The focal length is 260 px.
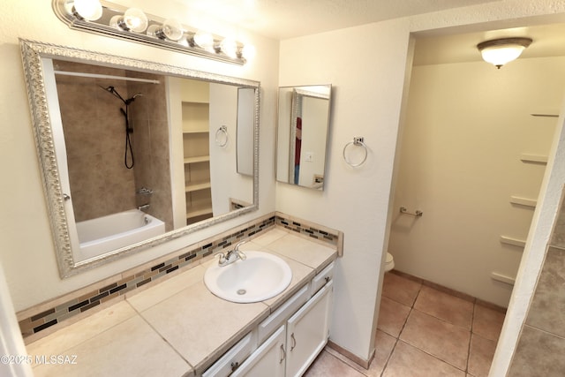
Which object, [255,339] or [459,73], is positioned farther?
[459,73]

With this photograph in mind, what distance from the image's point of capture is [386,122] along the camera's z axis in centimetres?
147

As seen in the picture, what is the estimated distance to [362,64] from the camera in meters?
1.49

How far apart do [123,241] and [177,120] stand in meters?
0.66

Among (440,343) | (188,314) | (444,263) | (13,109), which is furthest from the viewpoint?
(444,263)

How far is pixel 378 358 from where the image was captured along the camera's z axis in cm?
192

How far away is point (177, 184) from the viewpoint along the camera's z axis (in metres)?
1.46

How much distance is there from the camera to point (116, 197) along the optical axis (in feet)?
4.17

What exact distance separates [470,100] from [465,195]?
2.74 ft

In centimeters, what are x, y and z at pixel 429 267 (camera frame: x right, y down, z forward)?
(152, 82, 272)

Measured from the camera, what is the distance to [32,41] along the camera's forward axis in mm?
871

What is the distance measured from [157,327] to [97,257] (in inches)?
15.6

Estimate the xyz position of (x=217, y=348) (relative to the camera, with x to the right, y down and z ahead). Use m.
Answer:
(-0.25, 0.61, 1.00)

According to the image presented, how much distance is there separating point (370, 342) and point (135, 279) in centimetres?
155

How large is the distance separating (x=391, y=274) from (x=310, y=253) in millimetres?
1685

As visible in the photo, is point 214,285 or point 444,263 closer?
point 214,285

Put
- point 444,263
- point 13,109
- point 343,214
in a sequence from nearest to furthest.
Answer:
point 13,109 < point 343,214 < point 444,263

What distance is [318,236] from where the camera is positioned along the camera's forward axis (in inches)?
74.2

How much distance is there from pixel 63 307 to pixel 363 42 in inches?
75.0

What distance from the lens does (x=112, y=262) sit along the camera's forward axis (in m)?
1.18

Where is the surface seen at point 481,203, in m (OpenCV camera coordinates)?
(1.77, 0.13, 2.33)

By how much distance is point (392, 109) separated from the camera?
4.71ft

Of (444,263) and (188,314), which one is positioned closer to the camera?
(188,314)
